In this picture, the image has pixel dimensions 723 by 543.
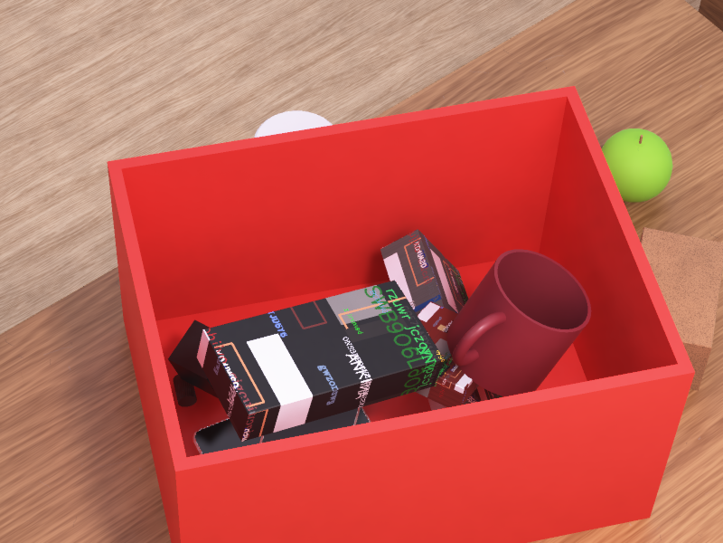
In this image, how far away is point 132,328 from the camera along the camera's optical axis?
1635 millimetres

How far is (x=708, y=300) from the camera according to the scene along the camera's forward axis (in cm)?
170.4

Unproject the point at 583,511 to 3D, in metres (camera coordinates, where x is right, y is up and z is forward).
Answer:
(0.184, -0.199, 1.609)

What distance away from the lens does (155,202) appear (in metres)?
1.616

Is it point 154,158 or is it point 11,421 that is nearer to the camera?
point 154,158

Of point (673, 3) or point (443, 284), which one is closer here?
point (443, 284)

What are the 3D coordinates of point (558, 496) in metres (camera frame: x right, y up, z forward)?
(0.161, -0.183, 1.577)

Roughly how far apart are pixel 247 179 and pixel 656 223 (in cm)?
43.7

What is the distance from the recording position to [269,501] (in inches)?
57.87

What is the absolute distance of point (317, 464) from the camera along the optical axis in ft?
4.737

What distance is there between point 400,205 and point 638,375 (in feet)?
1.056

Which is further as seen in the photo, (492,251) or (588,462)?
(492,251)

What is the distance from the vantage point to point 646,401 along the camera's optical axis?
4.886 ft

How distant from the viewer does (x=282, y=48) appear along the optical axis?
2.998 metres

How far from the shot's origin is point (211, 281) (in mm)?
1722

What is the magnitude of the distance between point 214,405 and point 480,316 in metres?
0.284

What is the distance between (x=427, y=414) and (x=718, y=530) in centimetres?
34.4
